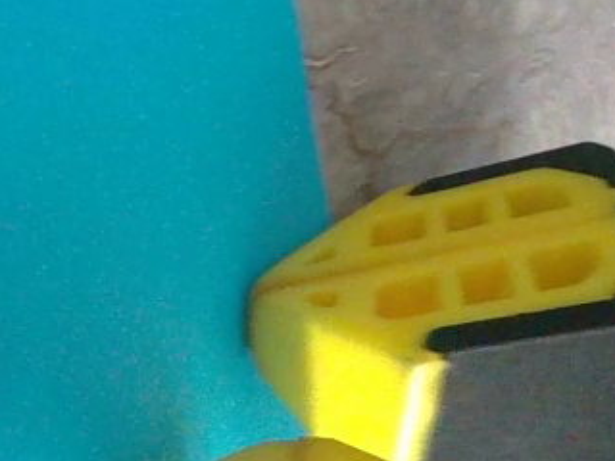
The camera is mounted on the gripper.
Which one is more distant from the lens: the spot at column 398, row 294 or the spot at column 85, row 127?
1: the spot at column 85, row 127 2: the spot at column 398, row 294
2
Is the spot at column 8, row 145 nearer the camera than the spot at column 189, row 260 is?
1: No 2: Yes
2
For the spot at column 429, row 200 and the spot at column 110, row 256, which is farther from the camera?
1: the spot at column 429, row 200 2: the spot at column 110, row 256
1
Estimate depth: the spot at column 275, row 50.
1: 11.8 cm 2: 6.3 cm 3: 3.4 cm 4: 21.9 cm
1
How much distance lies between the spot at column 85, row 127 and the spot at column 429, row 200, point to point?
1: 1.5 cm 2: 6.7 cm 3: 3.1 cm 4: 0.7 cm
2
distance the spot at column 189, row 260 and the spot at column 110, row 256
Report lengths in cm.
1.5 cm.
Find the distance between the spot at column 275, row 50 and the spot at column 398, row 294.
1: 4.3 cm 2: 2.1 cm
1
